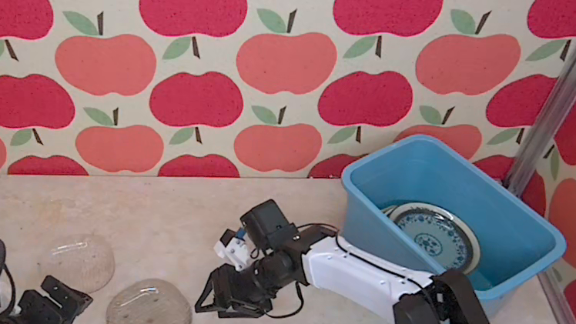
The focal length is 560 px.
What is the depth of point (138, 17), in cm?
99.3
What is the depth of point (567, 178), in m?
1.101
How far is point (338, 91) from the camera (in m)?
1.113
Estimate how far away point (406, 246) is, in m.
0.897
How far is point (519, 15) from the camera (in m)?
0.986
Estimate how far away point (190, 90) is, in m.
1.104
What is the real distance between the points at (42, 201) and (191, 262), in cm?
36.2
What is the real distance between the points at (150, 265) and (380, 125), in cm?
55.0
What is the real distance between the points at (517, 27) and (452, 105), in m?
0.181
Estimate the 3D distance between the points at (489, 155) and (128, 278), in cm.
81.0
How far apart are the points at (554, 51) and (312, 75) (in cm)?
43.8
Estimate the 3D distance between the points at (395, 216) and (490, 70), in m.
0.333
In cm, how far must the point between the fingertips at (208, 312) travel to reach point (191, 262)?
15.3
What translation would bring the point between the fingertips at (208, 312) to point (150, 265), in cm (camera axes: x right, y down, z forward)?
-11.4, -7.4, 12.5
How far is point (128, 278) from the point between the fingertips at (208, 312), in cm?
18.5
